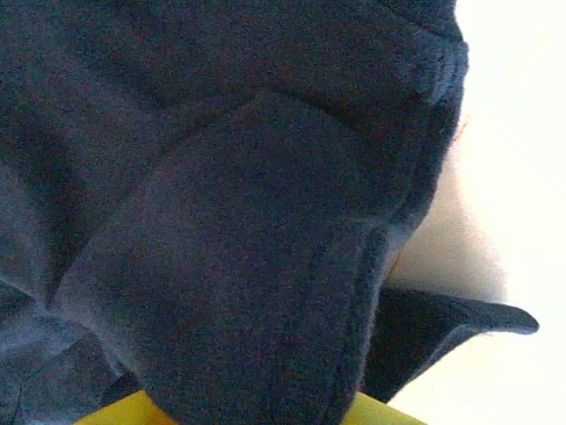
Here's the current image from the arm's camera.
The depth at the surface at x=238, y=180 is 0.11 m.
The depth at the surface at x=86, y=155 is 0.14 m.
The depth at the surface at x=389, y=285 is 0.14 m.
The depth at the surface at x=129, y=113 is 0.13 m.
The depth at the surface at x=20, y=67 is 0.13 m.
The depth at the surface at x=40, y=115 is 0.14 m.
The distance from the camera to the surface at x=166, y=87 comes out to 0.13 m.
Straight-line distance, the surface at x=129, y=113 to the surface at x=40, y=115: 0.03 m.
